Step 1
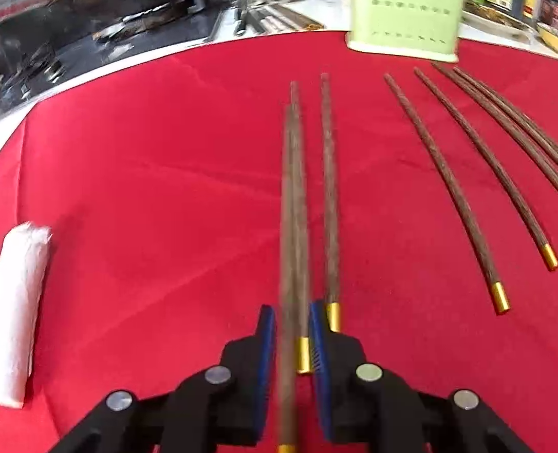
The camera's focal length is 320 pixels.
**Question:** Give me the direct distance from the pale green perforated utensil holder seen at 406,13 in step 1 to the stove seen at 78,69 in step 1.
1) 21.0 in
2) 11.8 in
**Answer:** 1

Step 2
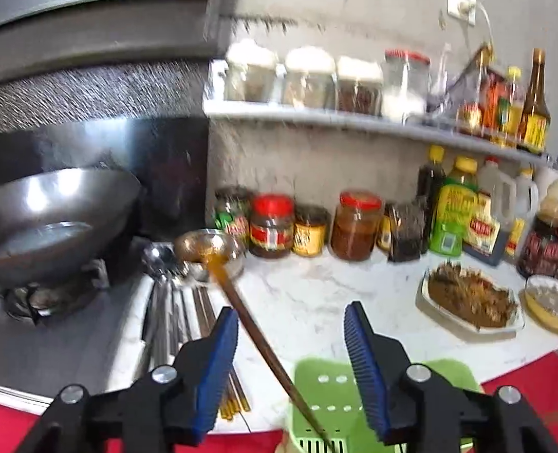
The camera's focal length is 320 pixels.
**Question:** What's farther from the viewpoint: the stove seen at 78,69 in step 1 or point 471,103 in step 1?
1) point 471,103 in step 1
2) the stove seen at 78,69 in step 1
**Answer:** 2

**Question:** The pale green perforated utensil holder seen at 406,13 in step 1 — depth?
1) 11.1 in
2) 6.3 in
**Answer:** 1

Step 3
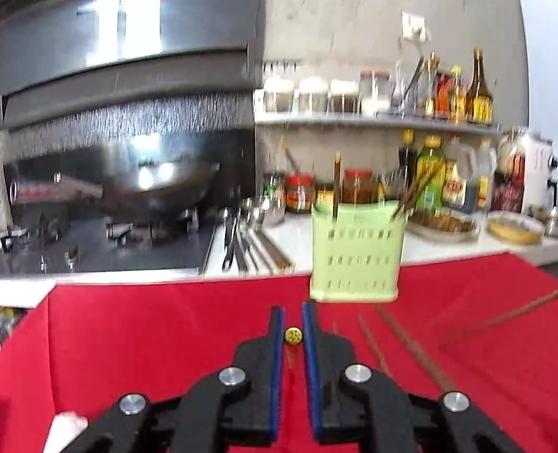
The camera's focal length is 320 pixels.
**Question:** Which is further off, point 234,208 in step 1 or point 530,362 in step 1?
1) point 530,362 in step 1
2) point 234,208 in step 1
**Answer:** 2

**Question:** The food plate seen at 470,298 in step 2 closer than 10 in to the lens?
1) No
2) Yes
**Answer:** 1

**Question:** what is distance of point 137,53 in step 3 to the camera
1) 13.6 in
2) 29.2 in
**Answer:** 2

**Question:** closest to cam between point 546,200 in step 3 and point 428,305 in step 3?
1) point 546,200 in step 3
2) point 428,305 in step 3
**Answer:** 2

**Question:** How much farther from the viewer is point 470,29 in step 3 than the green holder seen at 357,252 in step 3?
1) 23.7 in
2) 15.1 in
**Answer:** 2

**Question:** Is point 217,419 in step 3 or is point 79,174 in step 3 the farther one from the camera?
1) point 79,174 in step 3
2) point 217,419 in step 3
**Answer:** 1

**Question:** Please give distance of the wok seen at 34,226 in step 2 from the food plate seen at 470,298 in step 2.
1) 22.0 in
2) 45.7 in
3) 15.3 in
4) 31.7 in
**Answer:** 4

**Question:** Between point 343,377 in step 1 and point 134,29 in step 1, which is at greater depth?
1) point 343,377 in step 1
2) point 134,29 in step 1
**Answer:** 2

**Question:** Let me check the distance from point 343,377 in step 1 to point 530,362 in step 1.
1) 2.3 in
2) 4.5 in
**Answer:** 2

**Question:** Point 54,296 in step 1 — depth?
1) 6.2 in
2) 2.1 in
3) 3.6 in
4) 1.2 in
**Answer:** 1

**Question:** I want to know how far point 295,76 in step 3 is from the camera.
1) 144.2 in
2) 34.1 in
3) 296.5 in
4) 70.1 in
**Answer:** 2

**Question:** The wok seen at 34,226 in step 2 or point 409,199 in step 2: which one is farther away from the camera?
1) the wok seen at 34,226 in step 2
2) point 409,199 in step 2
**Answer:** 2

